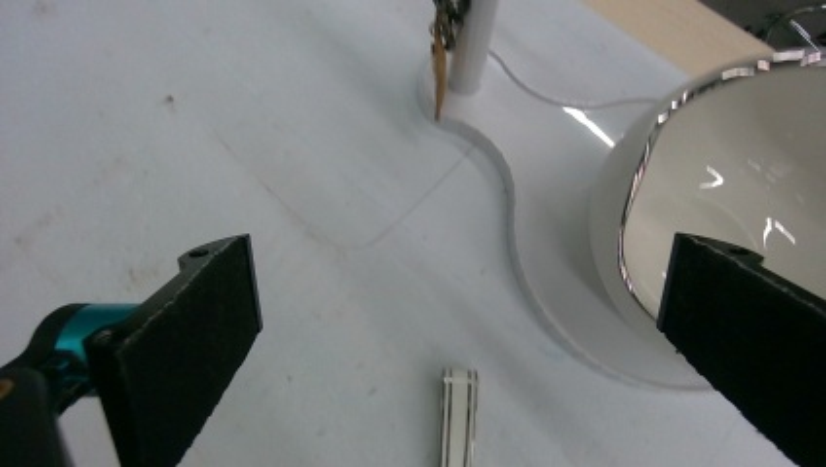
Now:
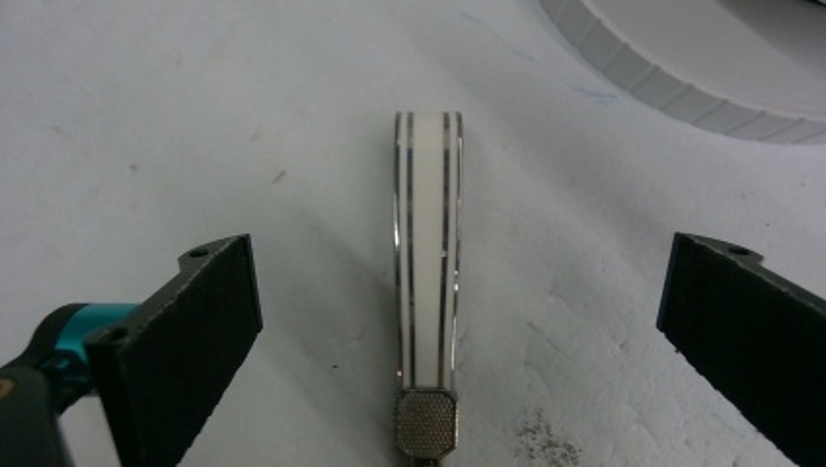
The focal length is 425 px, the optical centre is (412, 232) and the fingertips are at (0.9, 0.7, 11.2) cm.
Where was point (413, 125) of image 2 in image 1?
[452, 373]
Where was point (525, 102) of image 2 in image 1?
[513, 356]
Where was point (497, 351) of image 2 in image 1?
out of view
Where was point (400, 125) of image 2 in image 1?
[445, 372]
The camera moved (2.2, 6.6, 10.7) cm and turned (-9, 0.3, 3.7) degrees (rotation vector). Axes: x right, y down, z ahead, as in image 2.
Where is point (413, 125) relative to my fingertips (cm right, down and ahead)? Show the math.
Match in image 1: (452, 373)
Lens distortion: small
Corrected for the turn = (452, 373) rotated by (9, -0.3, -3.7) degrees = (455, 299)
Parallax in y = 299 - 125 = 174 px
Pixels from centre = 299 - 232 = 67 px
Depth = (focal length * move down - pixels from centre * move ahead) / parallax = (425 * 6.6 - 67 * 10.7) / 174 = (2805 - 716.9) / 174 = 2088.1 / 174 = 12.0 cm
Right of the camera = (x - centre x) * depth / focal length = (413 - 412) * 12.0 / 425 = 0.0 cm
Down from the camera = (y - centre y) * depth / focal length = (125 - 232) * 12.0 / 425 = -3.0 cm
From the fingertips = (right, down, depth) - fingertips = (0.0, -3.0, 12.0) - (0.9, 0.7, 11.2) = (-0.9, -3.7, 0.8) cm
Between the fingers? no
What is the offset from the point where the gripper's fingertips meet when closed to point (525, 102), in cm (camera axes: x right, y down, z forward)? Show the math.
Match in image 1: (513, 356)
Lens distortion: small
Corrected for the turn = (513, 356) rotated by (9, -0.3, -3.7) degrees = (513, 280)
Parallax in y = 280 - 102 = 178 px
Pixels from centre = 280 - 232 = 48 px
Depth = (focal length * move down - pixels from centre * move ahead) / parallax = (425 * 6.6 - 48 * 10.7) / 178 = (2805 - 513.6) / 178 = 2291.4 / 178 = 12.9 cm
Right of the camera = (x - centre x) * depth / focal length = (525 - 412) * 12.9 / 425 = 3.4 cm
Down from the camera = (y - centre y) * depth / focal length = (102 - 232) * 12.9 / 425 = -3.9 cm
From the fingertips = (right, down, depth) - fingertips = (3.4, -3.9, 12.9) - (0.9, 0.7, 11.2) = (2.5, -4.6, 1.7) cm
Between the fingers? no
